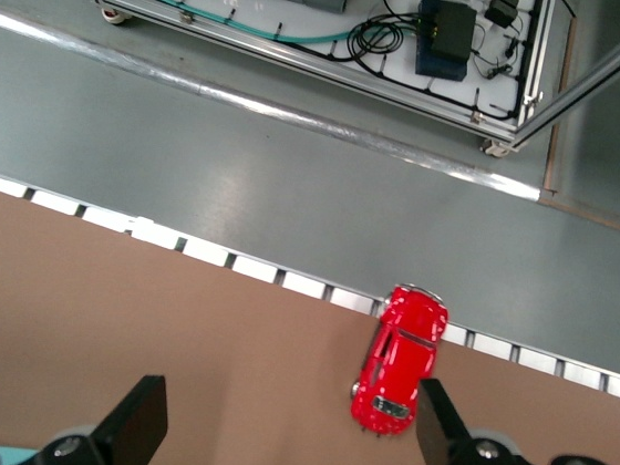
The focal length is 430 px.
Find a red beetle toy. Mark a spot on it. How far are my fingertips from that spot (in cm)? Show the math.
Where the fingertips would meet: pixel (295, 388), depth ≈ 16.4 cm
Red beetle toy: pixel (401, 357), depth ≈ 29.7 cm
Ahead = object depth − fingertip depth = 29.7 − 16.4 = 13.3 cm
Right of the fingertips ≈ 6.4 cm
Down from the fingertips ≈ 2.7 cm
Total distance = √(ahead² + right² + down²) = √(13.3² + 6.4² + 2.7²) = 15.0 cm
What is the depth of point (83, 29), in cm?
115.6
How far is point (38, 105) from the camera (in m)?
1.10
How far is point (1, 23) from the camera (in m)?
1.13
